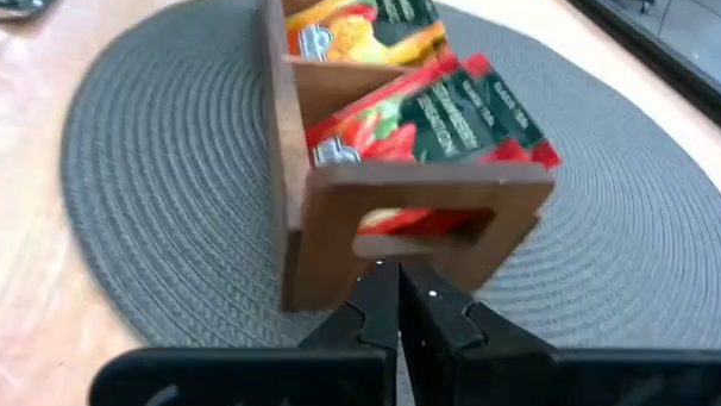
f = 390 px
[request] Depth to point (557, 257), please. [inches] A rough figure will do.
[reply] 7 inches.
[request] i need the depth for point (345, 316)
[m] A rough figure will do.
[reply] 0.07 meters.
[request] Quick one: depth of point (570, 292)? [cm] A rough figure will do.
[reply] 17 centimeters.
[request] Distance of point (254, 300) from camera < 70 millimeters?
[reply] No.
